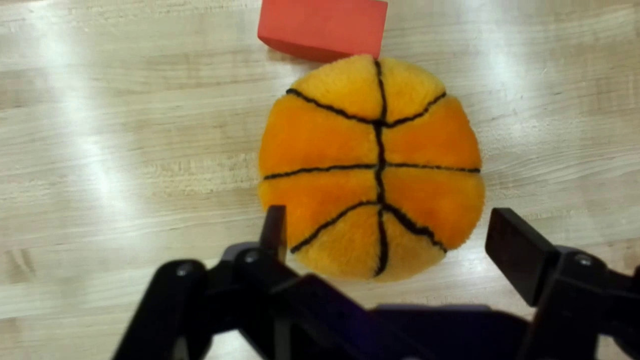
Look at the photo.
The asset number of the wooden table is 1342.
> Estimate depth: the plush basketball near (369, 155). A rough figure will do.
181 millimeters
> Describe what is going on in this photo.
A plush orange basketball with black lines rests on a light wooden surface, with a red block just above it. The black jaws of a gripper reach in from the bottom, one on either side of the ball.
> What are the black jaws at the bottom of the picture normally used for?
They are used for gripping and picking up objects.
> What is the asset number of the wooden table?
1342
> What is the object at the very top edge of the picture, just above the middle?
It is a red block, partly cut off by the edge of the picture.
